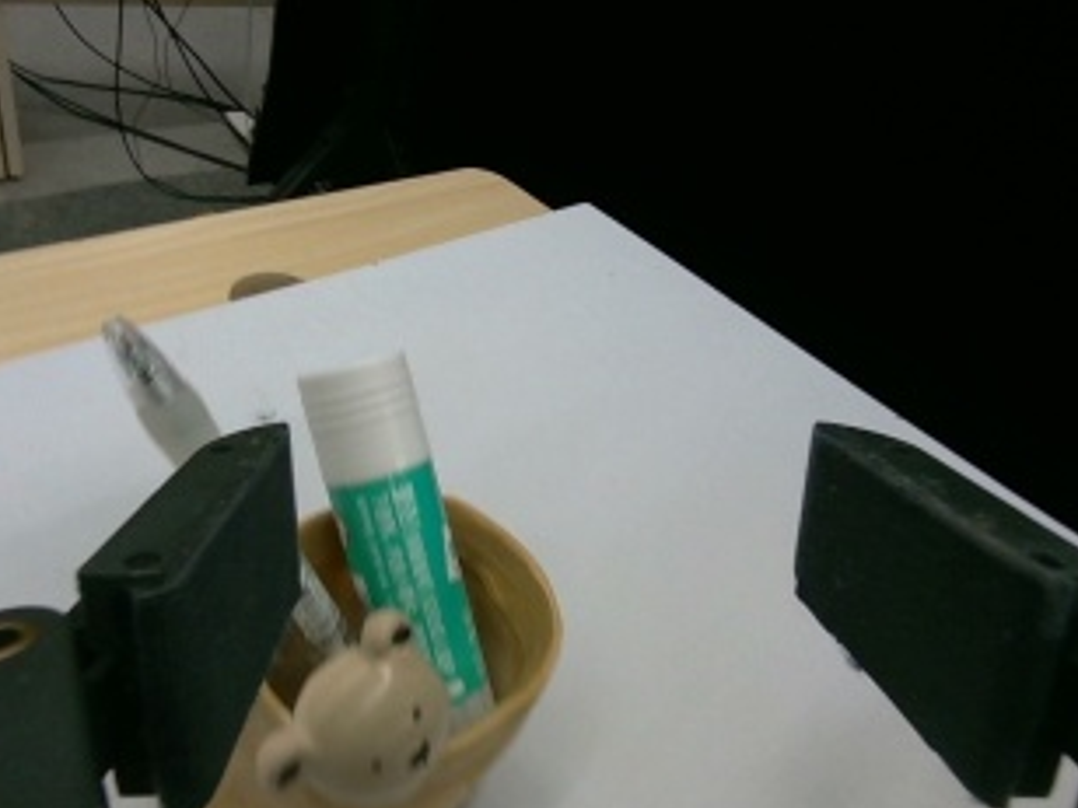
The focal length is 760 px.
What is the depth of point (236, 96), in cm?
200.8
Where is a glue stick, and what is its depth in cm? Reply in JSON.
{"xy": [358, 404], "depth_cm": 16.5}
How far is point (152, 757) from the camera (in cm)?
6.7
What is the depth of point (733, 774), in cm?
25.2
